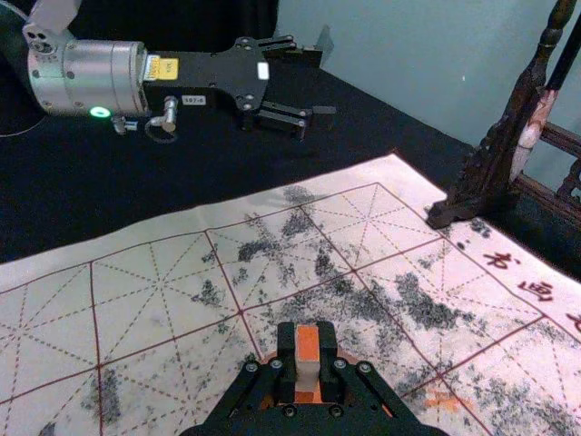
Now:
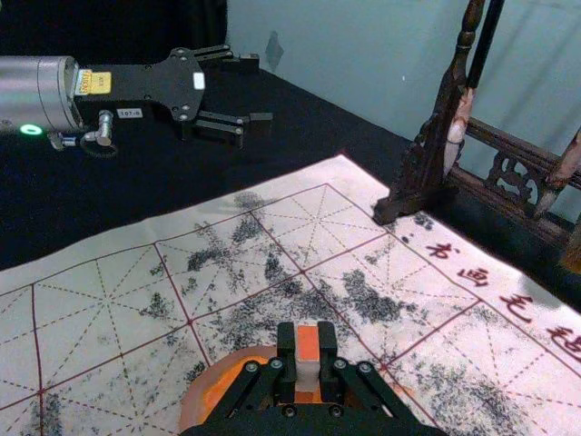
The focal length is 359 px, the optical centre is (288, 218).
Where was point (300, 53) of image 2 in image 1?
[353, 48]
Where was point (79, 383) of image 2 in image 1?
[134, 362]
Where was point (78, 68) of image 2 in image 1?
[147, 54]
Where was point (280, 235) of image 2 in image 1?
[331, 232]
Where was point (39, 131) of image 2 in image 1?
[107, 113]
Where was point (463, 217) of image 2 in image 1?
[524, 227]
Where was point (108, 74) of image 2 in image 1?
[175, 60]
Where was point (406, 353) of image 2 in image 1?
[463, 364]
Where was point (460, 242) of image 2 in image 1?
[521, 252]
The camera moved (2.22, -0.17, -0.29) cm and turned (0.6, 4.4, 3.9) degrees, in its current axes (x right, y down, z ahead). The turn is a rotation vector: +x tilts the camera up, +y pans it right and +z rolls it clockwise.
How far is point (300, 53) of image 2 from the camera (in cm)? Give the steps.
In image 1: (353, 48)
Lens distortion: small
With the camera's turn undone = (353, 48) rotated by (-0.6, -4.4, -3.9) degrees = (313, 51)
Parallax in x = 313 - 300 = 13 px
Pixels from centre = 313 - 288 = 25 px
Depth = (focal length · move right - pixels from centre · move ahead) / parallax = (359 · 2.22 - 25 · (-0.29)) / 13 = (796.98 - (-7.25)) / 13 = 804.23 / 13 = 61.9 cm
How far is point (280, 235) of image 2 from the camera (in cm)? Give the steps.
In image 1: (331, 232)
Lens distortion: small
With the camera's turn undone = (331, 232) rotated by (-0.6, -4.4, -3.9) degrees = (304, 234)
Parallax in x = 304 - 280 = 24 px
Pixels from centre = 304 - 288 = 16 px
Depth = (focal length · move right - pixels from centre · move ahead) / parallax = (359 · 2.22 - 16 · (-0.29)) / 24 = (796.98 - (-4.64)) / 24 = 801.62 / 24 = 33.4 cm
